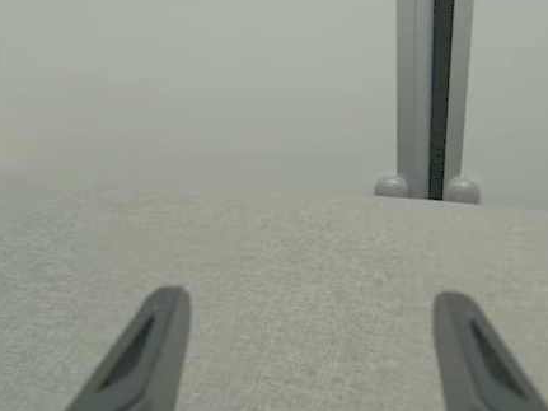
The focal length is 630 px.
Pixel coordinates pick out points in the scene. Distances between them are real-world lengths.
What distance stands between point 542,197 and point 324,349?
48.0 centimetres

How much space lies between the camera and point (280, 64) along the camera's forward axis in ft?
2.259

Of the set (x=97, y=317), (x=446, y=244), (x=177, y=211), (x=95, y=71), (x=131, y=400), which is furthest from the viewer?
(x=95, y=71)

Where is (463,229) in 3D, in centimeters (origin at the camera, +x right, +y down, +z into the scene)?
(10.8, 1.3, 35.2)

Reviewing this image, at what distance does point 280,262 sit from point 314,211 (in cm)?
7.6

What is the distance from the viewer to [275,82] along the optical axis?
69.9 centimetres

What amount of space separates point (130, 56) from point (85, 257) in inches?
17.48

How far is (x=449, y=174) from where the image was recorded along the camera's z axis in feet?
2.252

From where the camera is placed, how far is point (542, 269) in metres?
0.302

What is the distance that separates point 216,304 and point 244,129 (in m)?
0.459

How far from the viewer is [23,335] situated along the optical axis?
291 mm

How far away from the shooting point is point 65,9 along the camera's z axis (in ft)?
2.461

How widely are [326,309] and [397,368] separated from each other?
52 mm

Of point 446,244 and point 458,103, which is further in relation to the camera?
point 458,103

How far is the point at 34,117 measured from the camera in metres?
0.837

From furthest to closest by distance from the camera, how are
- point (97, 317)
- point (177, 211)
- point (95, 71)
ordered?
1. point (95, 71)
2. point (177, 211)
3. point (97, 317)

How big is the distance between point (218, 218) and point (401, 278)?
0.134 metres

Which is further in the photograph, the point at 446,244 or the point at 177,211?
the point at 177,211

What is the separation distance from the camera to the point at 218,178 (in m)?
0.780

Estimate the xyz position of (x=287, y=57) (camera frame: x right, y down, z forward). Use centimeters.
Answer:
(1.5, -15.6, 68.3)

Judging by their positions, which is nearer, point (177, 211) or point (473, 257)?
point (473, 257)

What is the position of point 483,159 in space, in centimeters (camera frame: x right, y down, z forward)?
(22.4, -5.0, 66.3)

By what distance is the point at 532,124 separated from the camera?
62.6 cm
